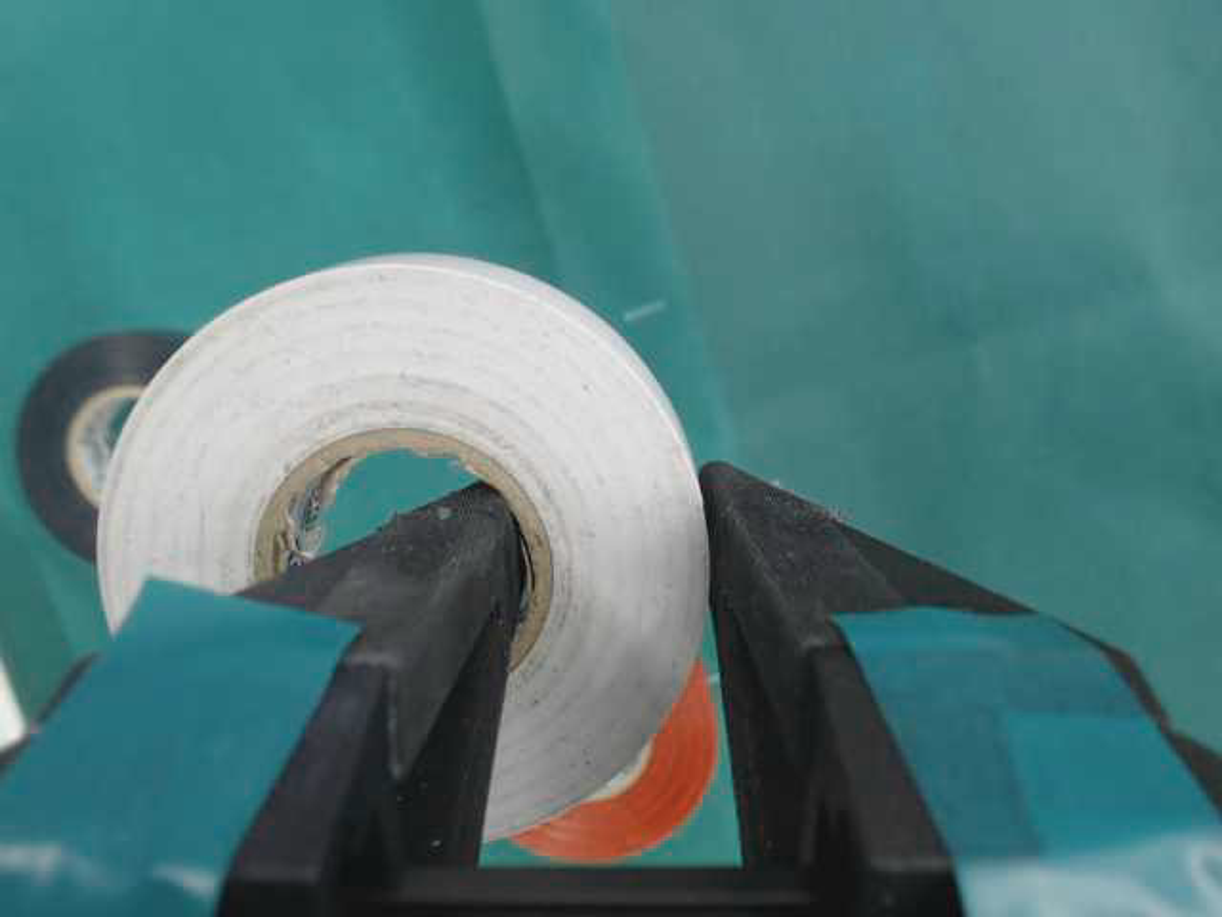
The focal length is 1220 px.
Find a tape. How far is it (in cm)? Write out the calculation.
Pixel: (73, 409)
Edges: (42, 520), (119, 335)
Apparent size = √((119 - 42)² + (520 - 335)²) = 200 px
Physical size ≈ 5.7 cm
Depth = focal length · physical size / apparent size = 1220 · 5.7 / 200 = 34.8 cm
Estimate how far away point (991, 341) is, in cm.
35.5
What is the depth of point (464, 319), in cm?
13.8
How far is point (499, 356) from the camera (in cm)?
13.9
